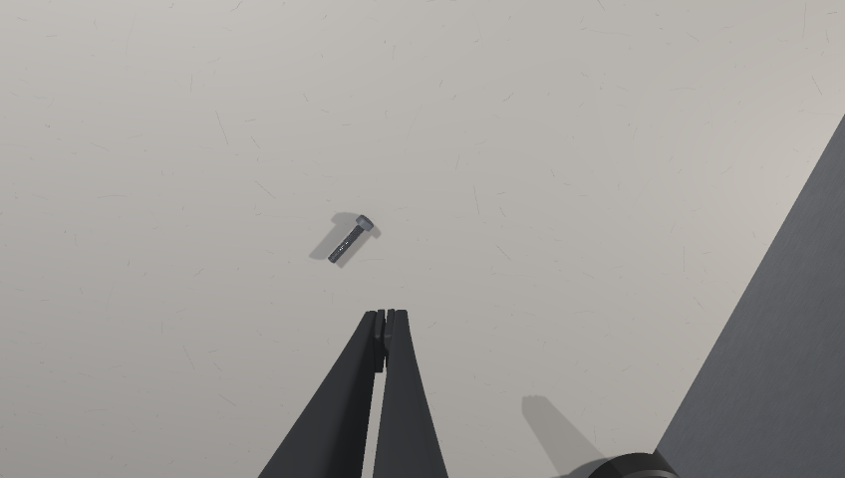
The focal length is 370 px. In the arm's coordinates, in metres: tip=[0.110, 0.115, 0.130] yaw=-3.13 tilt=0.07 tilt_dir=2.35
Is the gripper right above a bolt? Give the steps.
Bolt: pixel (351, 237)
Where the gripper would land: (389, 223)
Error right in the image ≈ -0.025 m
Error up in the image ≈ -0.007 m
Image right, in the arm's axes = (cos(yaw), sin(yaw)) = (cos(-3.13), sin(-3.13)) = (-1.000, -0.012)
Image up, in the arm's axes = (-sin(yaw), cos(yaw)) = (0.012, -1.000)
Move = error right · image right + error up · image up = -0.025 · (-1.000, -0.012) + (-0.007) · (0.012, -1.000) = (0.025, 0.007) m
Goal = tip + move = (0.110, 0.115) + (0.025, 0.007) = (0.135, 0.122) m
Distance to move = √(0.025² + 0.007²) = 0.026 m
Lined up (within 0.02 m)? 0.026 ≥ 0.02, so no
